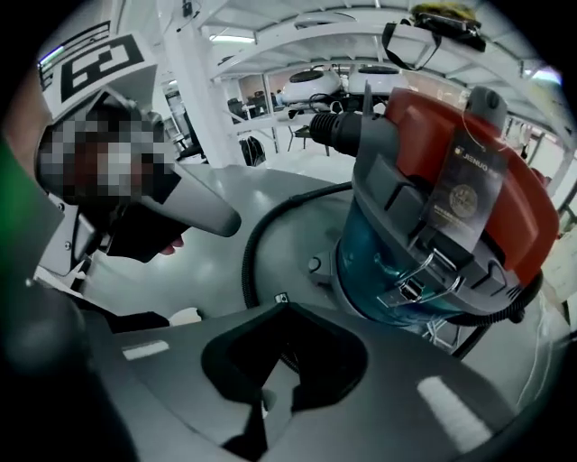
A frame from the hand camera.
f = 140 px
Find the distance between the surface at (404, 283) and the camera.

approximately 4.2 in

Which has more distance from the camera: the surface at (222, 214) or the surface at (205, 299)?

the surface at (205, 299)

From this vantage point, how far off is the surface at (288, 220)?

approximately 22.5 in

